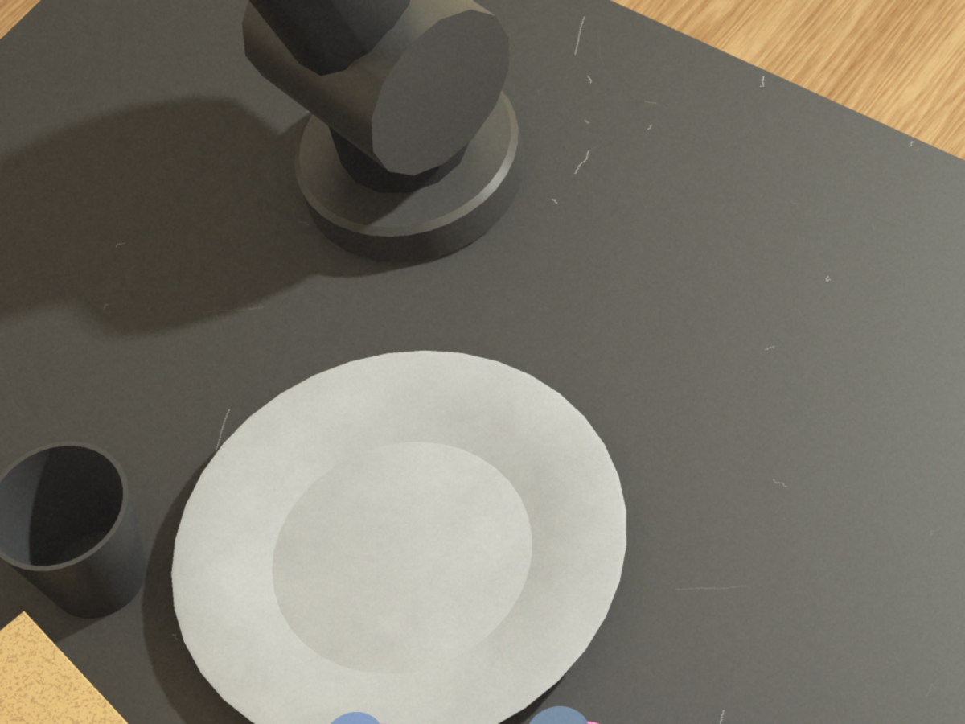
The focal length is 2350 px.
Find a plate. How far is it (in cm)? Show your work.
Pixel: (400, 545)
Opposite edges: (176, 537), (626, 537)
Apparent size = 626 - 176 = 450 px
True size ≈ 26.2 cm
Distance from the camera = focal length * true size / apparent size = 2350 * 26.2 / 450 = 136.8 cm
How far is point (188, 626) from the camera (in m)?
1.328
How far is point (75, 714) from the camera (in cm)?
125.5
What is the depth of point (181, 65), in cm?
159.9
